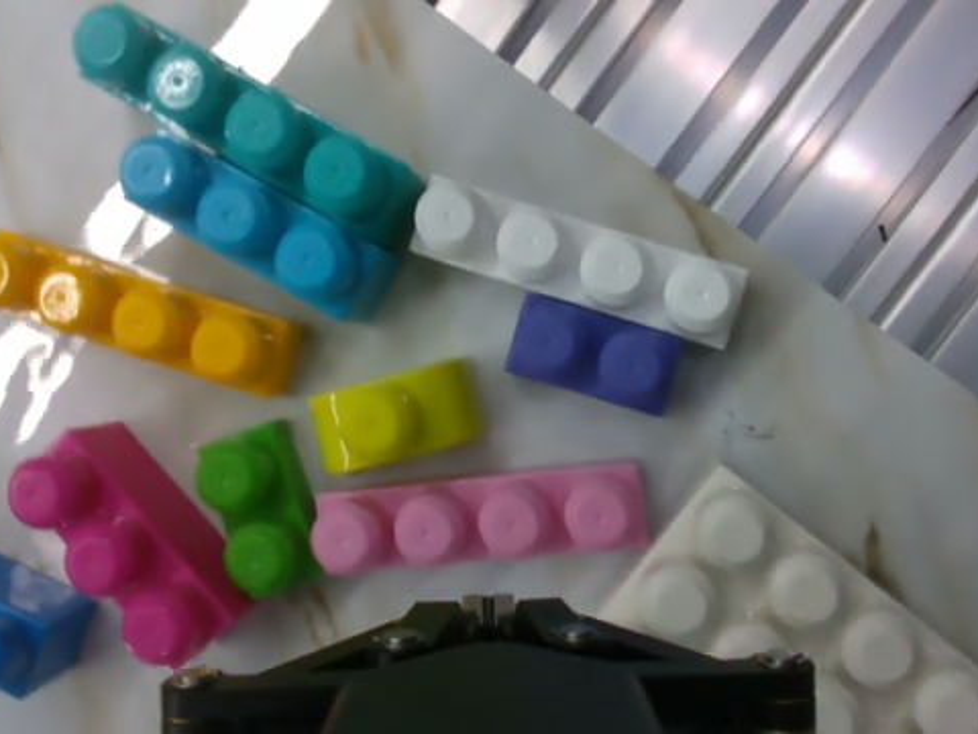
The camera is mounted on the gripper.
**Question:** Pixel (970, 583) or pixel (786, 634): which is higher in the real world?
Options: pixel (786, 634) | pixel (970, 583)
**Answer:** pixel (786, 634)

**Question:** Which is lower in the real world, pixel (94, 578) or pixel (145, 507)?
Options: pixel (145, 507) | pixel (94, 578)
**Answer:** pixel (145, 507)

